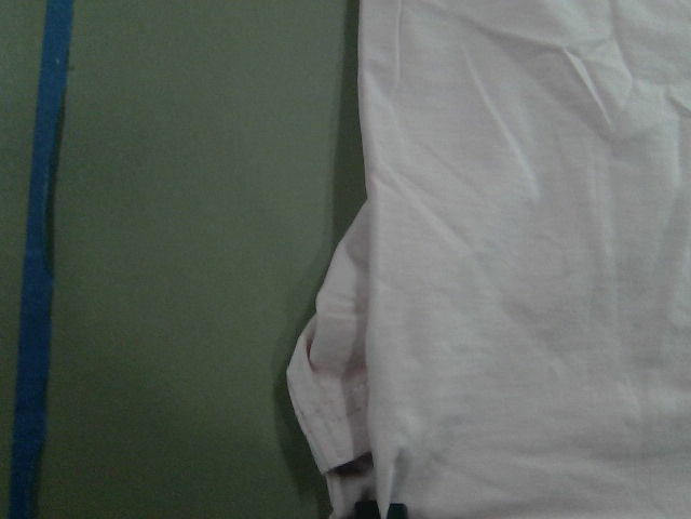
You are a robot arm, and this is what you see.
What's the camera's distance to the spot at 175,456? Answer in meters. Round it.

roughly 0.17 meters

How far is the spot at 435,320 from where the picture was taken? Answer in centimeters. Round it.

roughly 18 centimeters

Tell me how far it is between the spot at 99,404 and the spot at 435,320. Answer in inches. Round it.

roughly 5 inches

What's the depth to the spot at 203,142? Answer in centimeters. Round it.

roughly 19 centimeters

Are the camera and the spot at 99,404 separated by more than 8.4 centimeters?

yes

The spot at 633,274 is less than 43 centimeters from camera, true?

yes

